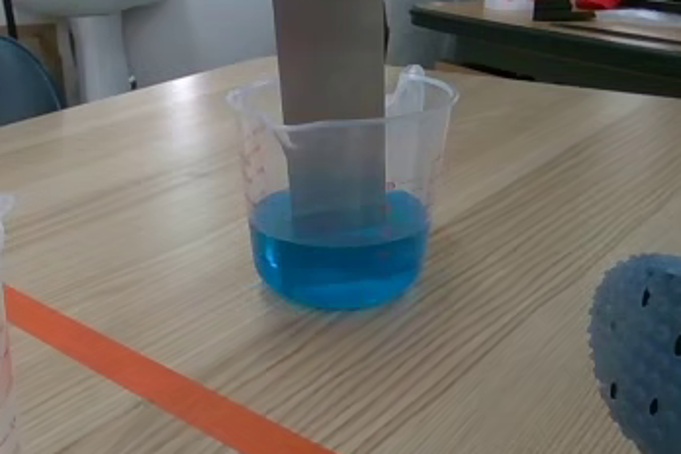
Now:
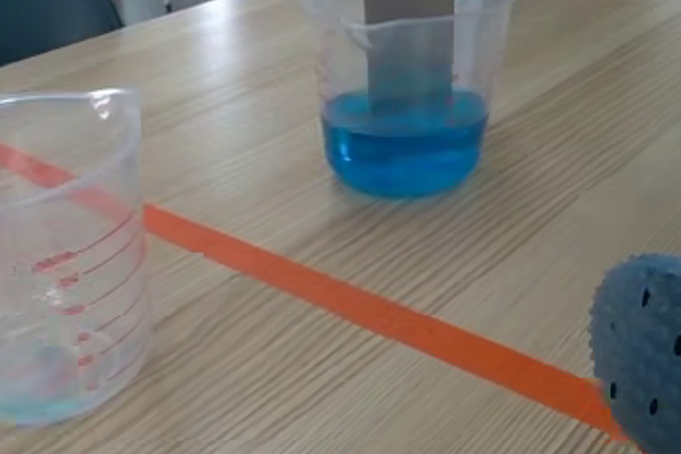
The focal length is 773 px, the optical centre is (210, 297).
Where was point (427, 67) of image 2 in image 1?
[360, 169]
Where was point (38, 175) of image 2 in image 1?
out of view
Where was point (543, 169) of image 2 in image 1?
[491, 281]
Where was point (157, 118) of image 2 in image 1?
[83, 209]
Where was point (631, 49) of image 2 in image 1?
[582, 150]
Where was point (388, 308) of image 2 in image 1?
[311, 450]
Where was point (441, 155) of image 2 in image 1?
[378, 267]
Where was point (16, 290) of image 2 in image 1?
out of view
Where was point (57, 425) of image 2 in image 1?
out of view
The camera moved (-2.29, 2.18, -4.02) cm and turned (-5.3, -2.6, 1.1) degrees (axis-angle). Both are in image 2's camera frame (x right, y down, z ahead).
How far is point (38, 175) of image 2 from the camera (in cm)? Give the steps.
Match in image 1: out of view, so can't triangulate
Depth by eye ≈ 27.0 cm
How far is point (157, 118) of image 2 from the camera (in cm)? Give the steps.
Match in image 1: (83, 209)
Lens distortion: small
Corrected for the turn = (83, 209) rotated by (5.3, 2.6, -1.1) degrees = (115, 139)
Disparity in x = 115 - 157 = -42 px
Pixels from centre = 115 - 210 = -95 px
Depth = (focal length × move right - pixels from centre × move ahead) / disparity = (773 × (-2.29) - (-95) × (-4.02)) / (-42) = (-1770.17 - 381.9) / (-42) = -2152.07 / (-42) = 51.2 cm
